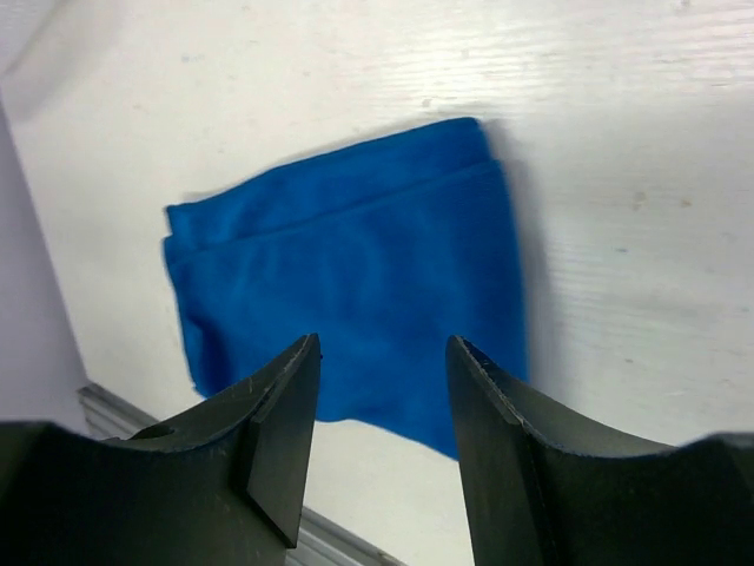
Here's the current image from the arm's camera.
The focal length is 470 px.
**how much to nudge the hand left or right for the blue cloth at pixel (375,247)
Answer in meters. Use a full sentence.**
Taken left-right from the claw, the blue cloth at pixel (375,247) is located 0.005 m left.

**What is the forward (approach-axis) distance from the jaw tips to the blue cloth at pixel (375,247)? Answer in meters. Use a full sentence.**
Measured along the approach axis, the fingertips are short of the blue cloth at pixel (375,247) by 0.089 m.

